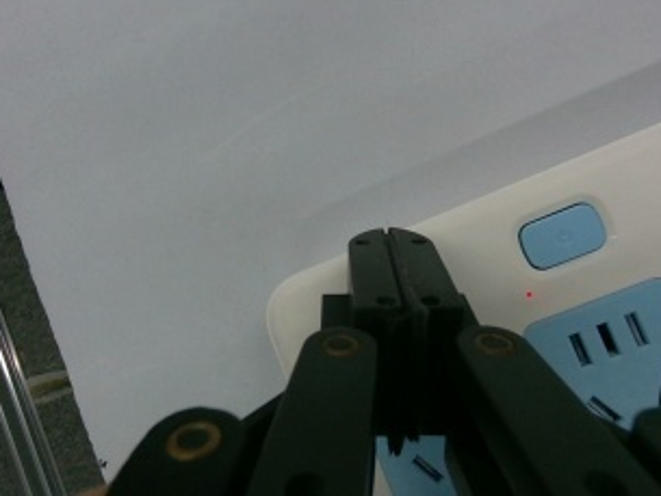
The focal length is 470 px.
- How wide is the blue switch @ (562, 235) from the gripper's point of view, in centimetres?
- 1.1cm
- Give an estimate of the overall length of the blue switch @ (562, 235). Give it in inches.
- 0.7in
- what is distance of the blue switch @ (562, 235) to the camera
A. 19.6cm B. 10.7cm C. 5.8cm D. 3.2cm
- B.
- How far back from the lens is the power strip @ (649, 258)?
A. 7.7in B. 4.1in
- B.
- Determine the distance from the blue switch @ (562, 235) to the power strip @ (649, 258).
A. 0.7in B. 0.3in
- A.
